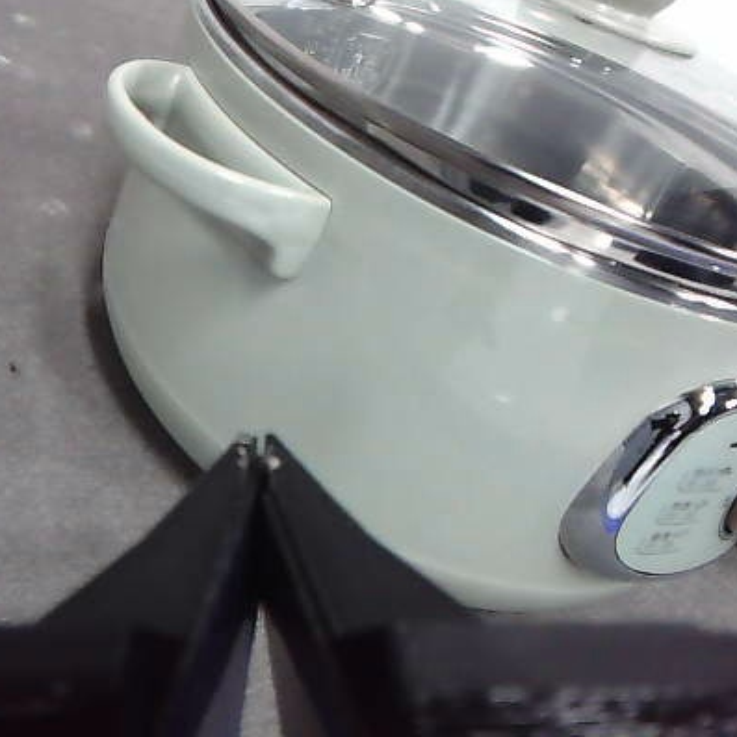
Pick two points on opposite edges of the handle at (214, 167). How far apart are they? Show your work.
True size ≈ 7.0 cm
Endpoints: (113, 71), (307, 255)
Size in the image = √((307 − 113)² + (255 − 71)²) = 267 px
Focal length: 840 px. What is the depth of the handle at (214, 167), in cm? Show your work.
Depth = focal length × true size ÷ size in the image = 840 × 7.0 ÷ 267 = 22.0 cm
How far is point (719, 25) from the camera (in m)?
0.985
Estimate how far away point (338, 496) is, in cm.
23.3
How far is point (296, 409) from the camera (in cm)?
22.8
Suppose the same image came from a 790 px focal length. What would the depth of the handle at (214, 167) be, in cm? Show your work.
Depth = focal length × true size ÷ size in the image = 790 × 7.0 ÷ 267 = 20.7 cm
